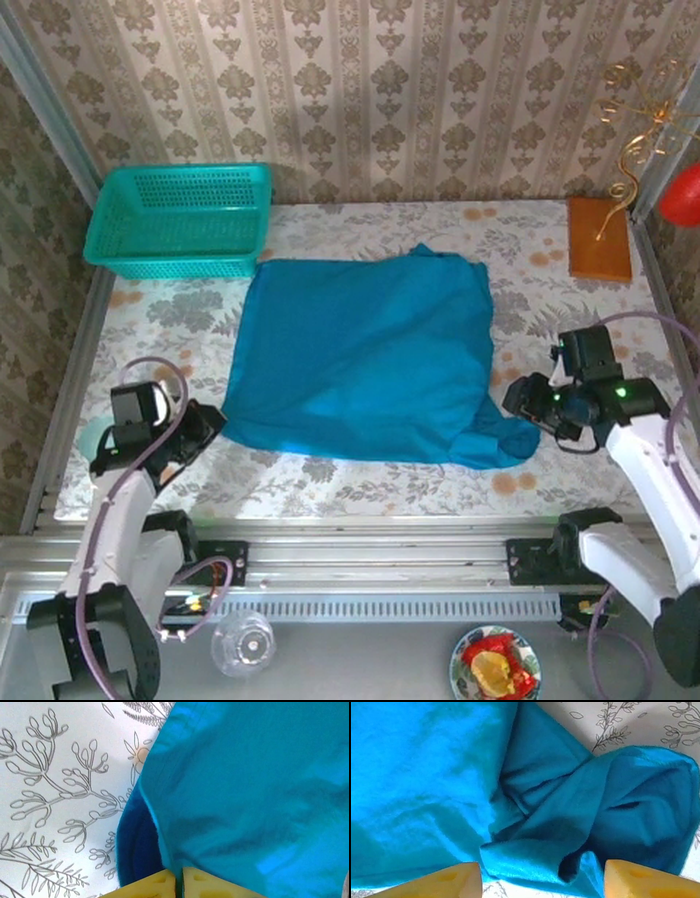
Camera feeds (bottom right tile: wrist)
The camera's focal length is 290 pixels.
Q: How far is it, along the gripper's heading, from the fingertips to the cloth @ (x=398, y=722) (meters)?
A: 0.148 meters.
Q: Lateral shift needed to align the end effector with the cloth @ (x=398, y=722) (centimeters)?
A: 11.1 centimeters to the left.
